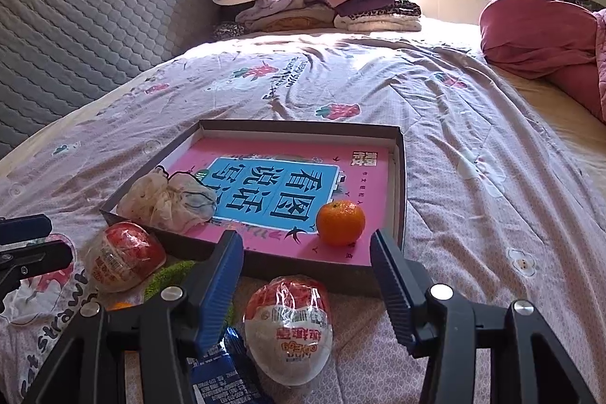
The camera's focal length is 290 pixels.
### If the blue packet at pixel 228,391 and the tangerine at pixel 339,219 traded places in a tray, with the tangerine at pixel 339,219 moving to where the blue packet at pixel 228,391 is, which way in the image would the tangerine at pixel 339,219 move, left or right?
left

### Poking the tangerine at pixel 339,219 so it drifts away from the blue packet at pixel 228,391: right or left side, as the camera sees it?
left

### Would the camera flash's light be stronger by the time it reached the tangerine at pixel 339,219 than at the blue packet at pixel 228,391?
no

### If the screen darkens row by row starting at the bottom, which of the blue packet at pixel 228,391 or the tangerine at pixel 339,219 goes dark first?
the blue packet

